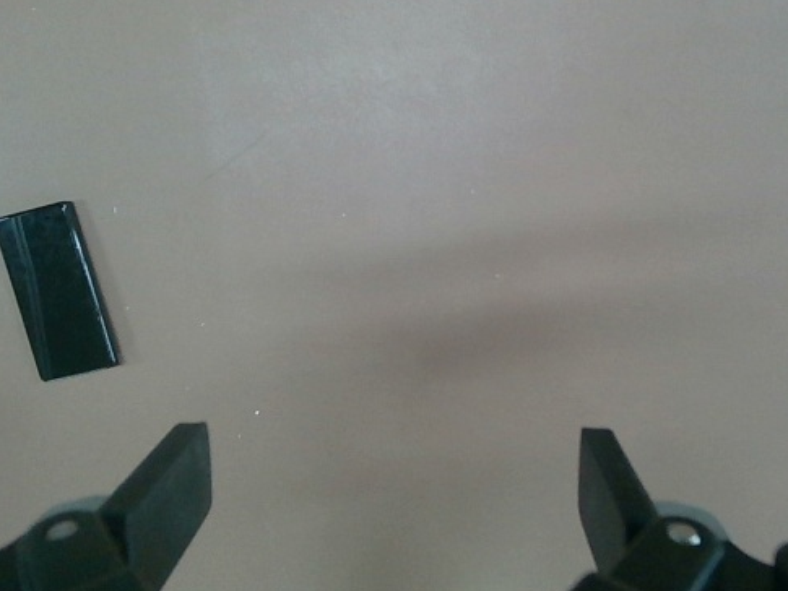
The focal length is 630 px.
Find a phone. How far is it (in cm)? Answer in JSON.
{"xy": [57, 291], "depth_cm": 57.1}
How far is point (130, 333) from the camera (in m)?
0.58
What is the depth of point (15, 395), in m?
0.59
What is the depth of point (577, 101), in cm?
55.6
